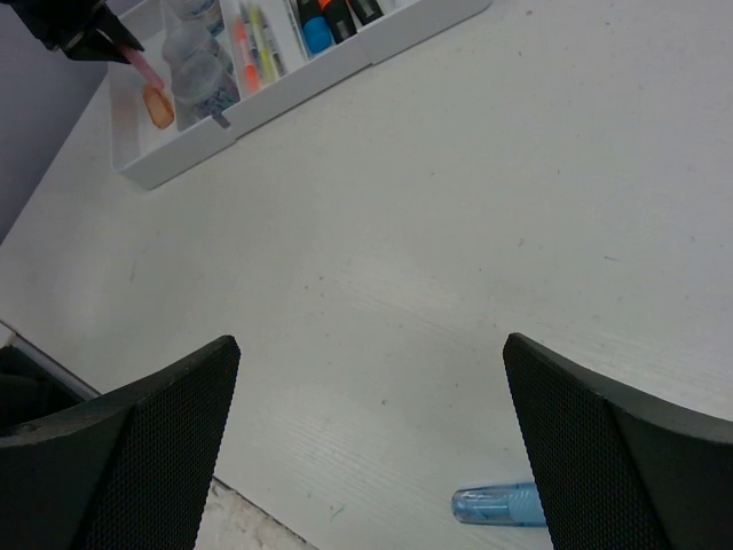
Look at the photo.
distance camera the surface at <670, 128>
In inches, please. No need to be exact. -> 13 in or so.
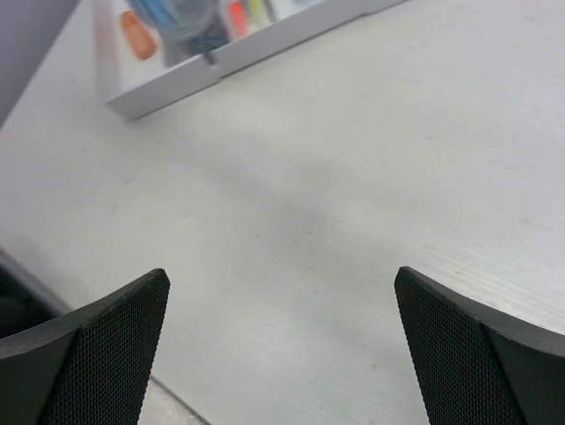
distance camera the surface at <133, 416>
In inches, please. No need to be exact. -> 5 in or so.
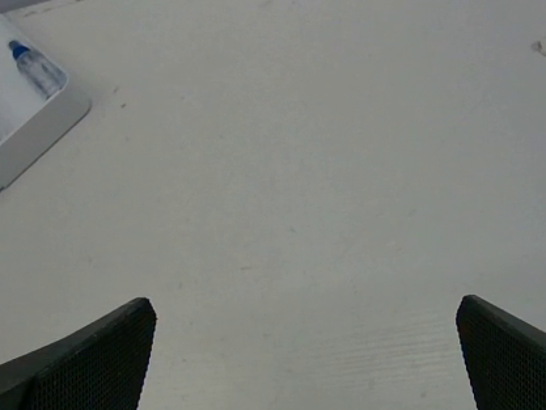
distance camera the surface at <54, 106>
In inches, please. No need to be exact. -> 22 in or so.
